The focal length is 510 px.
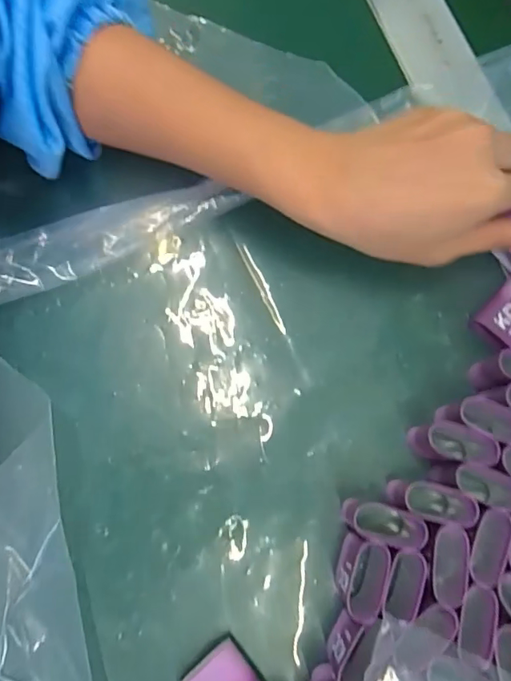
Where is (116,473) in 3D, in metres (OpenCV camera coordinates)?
(-0.077, 0.074, 0.285)

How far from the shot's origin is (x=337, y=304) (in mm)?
309

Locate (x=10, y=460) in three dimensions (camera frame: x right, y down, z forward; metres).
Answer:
(-0.116, 0.057, 0.244)

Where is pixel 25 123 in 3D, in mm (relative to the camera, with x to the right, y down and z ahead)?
(-120, -113, 264)

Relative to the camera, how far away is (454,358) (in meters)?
0.301

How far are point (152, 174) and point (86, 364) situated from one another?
0.400 feet

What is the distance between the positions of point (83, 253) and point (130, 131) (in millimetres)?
78

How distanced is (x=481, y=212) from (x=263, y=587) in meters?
0.225

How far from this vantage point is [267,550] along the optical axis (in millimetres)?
281

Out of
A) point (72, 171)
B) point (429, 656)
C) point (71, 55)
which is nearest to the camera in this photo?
point (429, 656)

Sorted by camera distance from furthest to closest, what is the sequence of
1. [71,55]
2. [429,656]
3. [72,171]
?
[72,171]
[71,55]
[429,656]

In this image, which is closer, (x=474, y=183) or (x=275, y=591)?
(x=474, y=183)

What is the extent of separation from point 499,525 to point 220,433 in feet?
0.488

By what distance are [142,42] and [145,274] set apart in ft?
0.419

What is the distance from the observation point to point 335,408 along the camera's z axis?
0.296 metres

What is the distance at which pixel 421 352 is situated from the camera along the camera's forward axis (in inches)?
11.89

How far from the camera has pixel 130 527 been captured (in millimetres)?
278

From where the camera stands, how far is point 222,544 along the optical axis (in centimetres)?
28.0

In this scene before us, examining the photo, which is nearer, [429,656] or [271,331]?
[429,656]

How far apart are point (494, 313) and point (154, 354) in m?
0.198

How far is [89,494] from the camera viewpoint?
0.279 metres

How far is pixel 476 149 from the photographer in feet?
0.788
